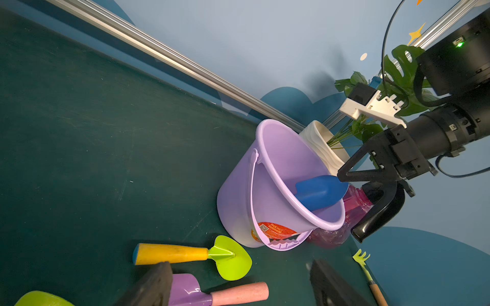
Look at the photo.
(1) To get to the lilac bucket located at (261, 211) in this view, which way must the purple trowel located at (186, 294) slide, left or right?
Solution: right
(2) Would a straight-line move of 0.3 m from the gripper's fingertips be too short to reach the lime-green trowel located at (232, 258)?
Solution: no
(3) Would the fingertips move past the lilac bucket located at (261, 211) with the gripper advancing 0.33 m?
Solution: yes
